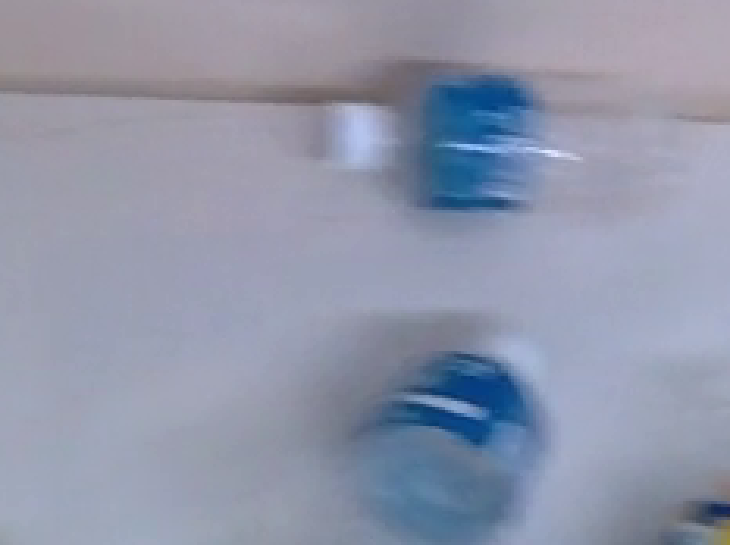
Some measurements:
Tell me how far into the scene the bottle at (468, 139) sits, measured from the camera. Tell me briefly.
Answer:
Its depth is about 53.9 cm.
Do you know how wide the bottle at (468, 139) is? Tell me briefly.
Answer:
I'd say 6.3 cm.
